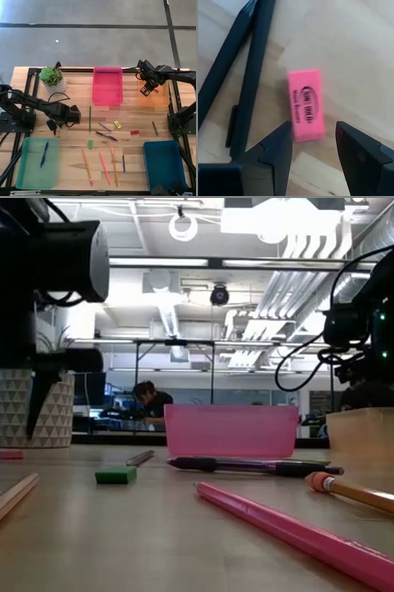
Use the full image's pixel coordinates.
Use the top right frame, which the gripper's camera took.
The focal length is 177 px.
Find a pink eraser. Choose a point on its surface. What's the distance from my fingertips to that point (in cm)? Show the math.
Where the fingertips would meet: at (317, 130), depth ~ 11.0 cm
Pink eraser: at (305, 104), depth ~ 11.9 cm
Ahead = object depth - fingertip depth = 11.9 - 11.0 = 0.9 cm
Right of the fingertips ~ -0.7 cm
Down from the fingertips ~ -1.6 cm
Straight-line distance = sqrt(ahead**2 + right**2 + down**2) = sqrt(0.9**2 + (-0.7)**2 + (-1.6)**2) = 2.0 cm
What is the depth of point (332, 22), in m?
0.12
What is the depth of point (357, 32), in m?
0.12
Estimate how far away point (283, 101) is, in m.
0.12
